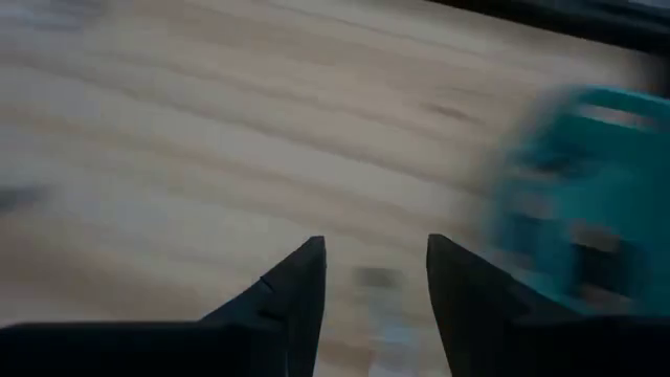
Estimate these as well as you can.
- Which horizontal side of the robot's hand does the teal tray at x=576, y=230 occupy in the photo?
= right
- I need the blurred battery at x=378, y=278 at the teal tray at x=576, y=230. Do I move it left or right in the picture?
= right
